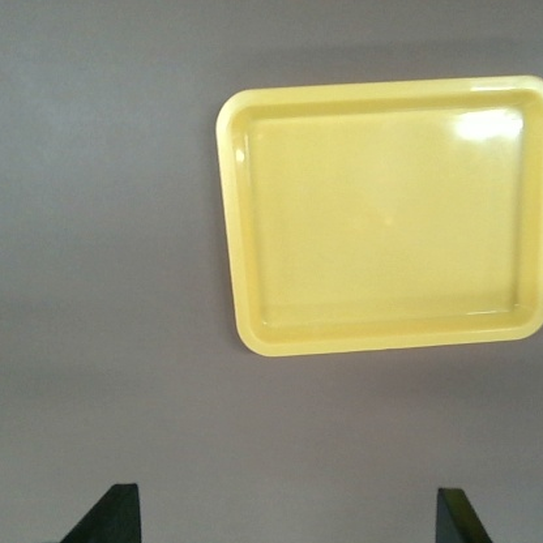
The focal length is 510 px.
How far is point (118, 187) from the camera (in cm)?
51.3
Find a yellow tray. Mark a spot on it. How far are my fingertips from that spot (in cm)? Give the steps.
Where the fingertips would meet: pixel (293, 497), depth ≈ 16.4 cm
Yellow tray: pixel (392, 206), depth ≈ 53.0 cm
Forward = object depth - fingertip depth = 53.0 - 16.4 = 36.6 cm
Right of the fingertips ≈ 7.9 cm
Down from the fingertips ≈ -17.2 cm
Total distance = sqrt(forward^2 + right^2 + down^2) = sqrt(36.6^2 + 7.9^2 + (-17.2)^2) = 41.2 cm
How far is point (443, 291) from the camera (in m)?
0.555
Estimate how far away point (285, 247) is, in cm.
53.5
